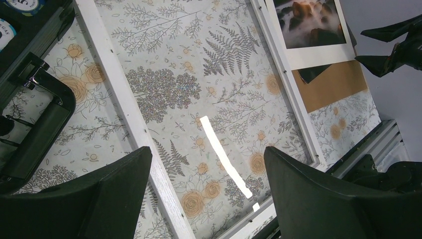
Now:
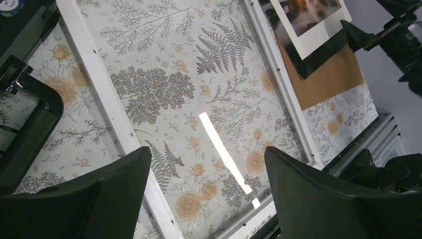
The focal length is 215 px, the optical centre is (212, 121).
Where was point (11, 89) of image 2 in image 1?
[28, 85]
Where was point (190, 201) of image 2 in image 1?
[194, 200]
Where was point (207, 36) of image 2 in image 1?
[214, 39]
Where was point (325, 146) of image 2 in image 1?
[327, 150]
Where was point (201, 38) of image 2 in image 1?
[208, 40]
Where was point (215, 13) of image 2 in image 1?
[222, 17]
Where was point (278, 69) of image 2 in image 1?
[284, 71]
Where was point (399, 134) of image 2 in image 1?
[401, 140]
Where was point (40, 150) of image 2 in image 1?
[52, 145]
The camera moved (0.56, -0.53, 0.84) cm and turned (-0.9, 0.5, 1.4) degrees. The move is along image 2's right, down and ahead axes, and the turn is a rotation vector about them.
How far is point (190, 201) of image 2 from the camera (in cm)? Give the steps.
In image 1: (194, 200)
Lens distortion: small
Corrected for the turn = (194, 200) rotated by (0.9, -0.5, -1.4) degrees = (194, 197)
Disparity in x = 194 - 190 = 4 px, too small to triangulate
Estimated depth ≈ 33.1 cm
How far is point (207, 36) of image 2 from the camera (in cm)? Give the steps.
In image 1: (214, 39)
Lens distortion: small
Corrected for the turn = (214, 39) rotated by (0.9, -0.5, -1.4) degrees = (210, 35)
Disparity in x = 210 - 207 = 3 px, too small to triangulate
Estimated depth ≈ 38.7 cm
